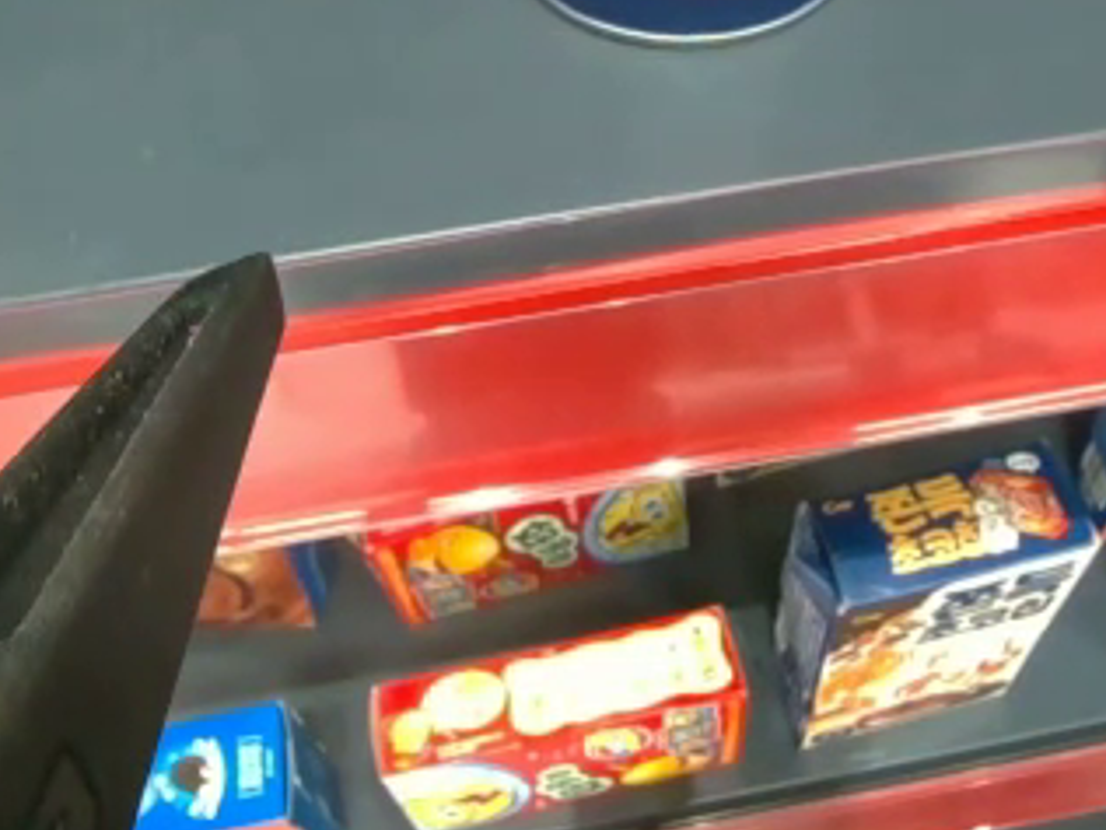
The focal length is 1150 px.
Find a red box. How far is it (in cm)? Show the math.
Pixel: (519, 730)
Endpoints: (382, 766), (742, 677)
Size in the image = sqrt((742 - 382)**2 + (766 - 677)**2) = 371 px
Real size ~ 14.8 cm
Depth = focal length * real size / size in the image = 1150 * 14.8 / 371 = 45.9 cm
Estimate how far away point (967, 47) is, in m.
0.204
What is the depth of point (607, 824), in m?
0.507
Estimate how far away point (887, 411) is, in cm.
20.3
